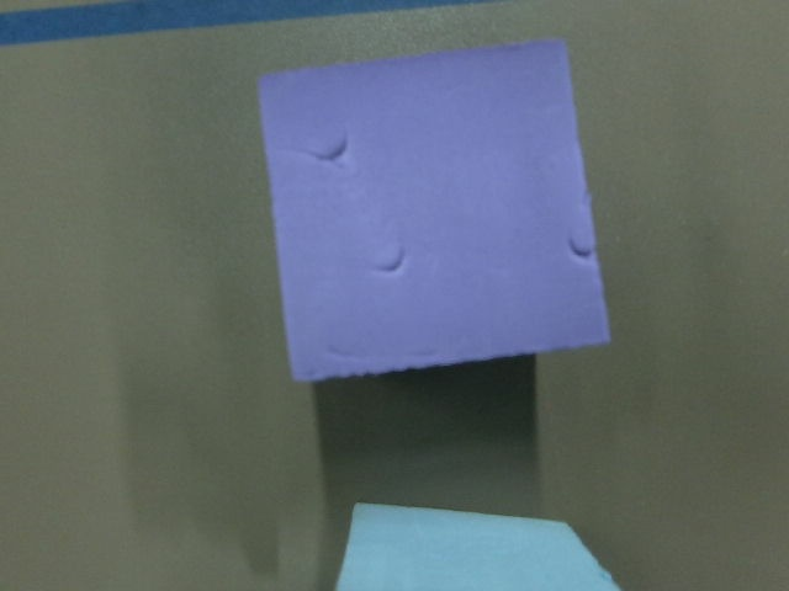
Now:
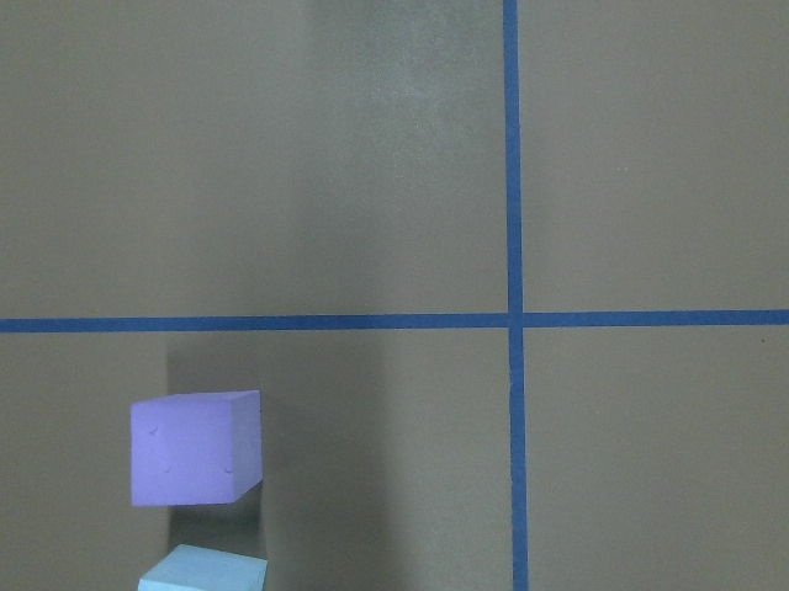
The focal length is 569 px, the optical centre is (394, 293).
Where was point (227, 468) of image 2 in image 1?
[576, 241]
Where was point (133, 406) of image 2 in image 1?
[268, 82]
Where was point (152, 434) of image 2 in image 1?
[329, 161]
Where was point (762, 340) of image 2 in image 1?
out of view
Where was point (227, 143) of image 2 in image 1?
out of view
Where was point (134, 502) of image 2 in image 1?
[297, 374]
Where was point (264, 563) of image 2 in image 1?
[566, 529]
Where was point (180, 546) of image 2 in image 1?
[360, 507]
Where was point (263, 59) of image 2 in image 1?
out of view
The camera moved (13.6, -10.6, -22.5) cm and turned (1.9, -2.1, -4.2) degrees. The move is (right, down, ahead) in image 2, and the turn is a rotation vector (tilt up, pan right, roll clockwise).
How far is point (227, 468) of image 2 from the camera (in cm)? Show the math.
In image 1: (576, 241)
Lens distortion: small
Without the rotation = (576, 241) rotated by (-1.9, 2.1, 4.2) degrees = (602, 274)
Parallax in x = 602 - 227 = 375 px
Pixels from centre = 602 - 394 = 208 px
Depth = (focal length · move right - pixels from centre · move ahead) / parallax = (569 · 13.6 - 208 · (-22.5)) / 375 = (7738.4 - (-4680)) / 375 = 12418.4 / 375 = 33.1 cm
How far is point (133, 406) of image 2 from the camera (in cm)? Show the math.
In image 1: (268, 82)
Lens distortion: small
Without the rotation = (268, 82) rotated by (-1.9, 2.1, 4.2) degrees = (306, 97)
Parallax in y = 97 - 406 = -309 px
Pixels from centre = 97 - 293 = -196 px
Depth = (focal length · move down - pixels from centre · move ahead) / parallax = (569 · (-10.6) - (-196) · (-22.5)) / (-309) = (-6031.4 - 4410) / (-309) = -10441.4 / (-309) = 33.8 cm
